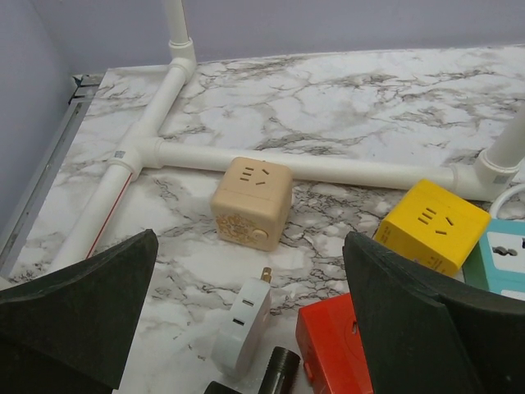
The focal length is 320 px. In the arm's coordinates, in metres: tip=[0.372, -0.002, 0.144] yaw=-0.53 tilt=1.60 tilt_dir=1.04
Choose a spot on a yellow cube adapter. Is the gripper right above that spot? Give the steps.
Yellow cube adapter: at (432, 226)
Spot straight below the gripper: (257, 299)
Gap right in the picture ≈ 0.127 m
Gap up in the picture ≈ 0.055 m
Picture right, in the arm's axes = (cos(yaw), sin(yaw)) = (cos(-0.53), sin(-0.53)) = (0.863, -0.506)
Picture up, in the arm's axes = (-sin(yaw), cos(yaw)) = (0.506, 0.863)
Move = gap right × picture right + gap up × picture up = 0.127 × (0.863, -0.506) + 0.055 × (0.506, 0.863) = (0.137, -0.017) m
Target = tip + move = (0.372, -0.002) + (0.137, -0.017) = (0.509, -0.019) m
Length of the move = √(0.137² + (-0.017)²) = 0.138 m
Lined up (within 0.02 m)? 0.138 ≥ 0.02, so no
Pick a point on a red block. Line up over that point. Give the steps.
Red block: at (336, 345)
Spot straight below the gripper: (257, 299)
Gap right in the picture ≈ 0.045 m
Gap up in the picture ≈ -0.026 m
Picture right, in the arm's axes = (cos(yaw), sin(yaw)) = (cos(-0.53), sin(-0.53)) = (0.863, -0.506)
Picture up, in the arm's axes = (-sin(yaw), cos(yaw)) = (0.506, 0.863)
Move = gap right × picture right + gap up × picture up = 0.045 × (0.863, -0.506) + (-0.026) × (0.506, 0.863) = (0.026, -0.045) m
Target = tip + move = (0.372, -0.002) + (0.026, -0.045) = (0.398, -0.047) m
Length of the move = √(0.026² + (-0.045)²) = 0.052 m
Lined up already (within 0.02 m)? 0.052 ≥ 0.02, so no
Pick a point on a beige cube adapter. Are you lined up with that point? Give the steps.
Beige cube adapter: at (251, 203)
Spot straight below the gripper: (257, 299)
Gap right in the picture ≈ -0.006 m
Gap up in the picture ≈ 0.081 m
Picture right, in the arm's axes = (cos(yaw), sin(yaw)) = (cos(-0.53), sin(-0.53)) = (0.863, -0.506)
Picture up, in the arm's axes = (-sin(yaw), cos(yaw)) = (0.506, 0.863)
Move = gap right × picture right + gap up × picture up = -0.006 × (0.863, -0.506) + 0.081 × (0.506, 0.863) = (0.036, 0.073) m
Target = tip + move = (0.372, -0.002) + (0.036, 0.073) = (0.408, 0.071) m
Length of the move = √(0.036² + 0.073²) = 0.081 m
Lined up (within 0.02 m)? 0.081 ≥ 0.02, so no
